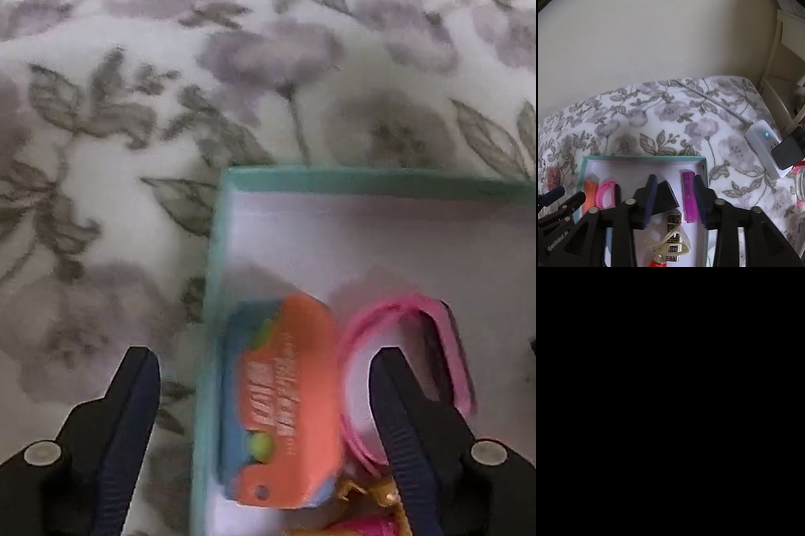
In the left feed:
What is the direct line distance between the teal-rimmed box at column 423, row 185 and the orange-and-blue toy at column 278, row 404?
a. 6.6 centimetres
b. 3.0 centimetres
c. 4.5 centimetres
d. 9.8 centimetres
d. 9.8 centimetres
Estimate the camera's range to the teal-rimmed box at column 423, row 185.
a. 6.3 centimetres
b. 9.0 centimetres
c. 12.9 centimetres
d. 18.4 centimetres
d. 18.4 centimetres
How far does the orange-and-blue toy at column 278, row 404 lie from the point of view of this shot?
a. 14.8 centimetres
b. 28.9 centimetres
a. 14.8 centimetres
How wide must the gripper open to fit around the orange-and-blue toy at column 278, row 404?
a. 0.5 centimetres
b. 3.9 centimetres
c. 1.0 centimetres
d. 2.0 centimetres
b. 3.9 centimetres
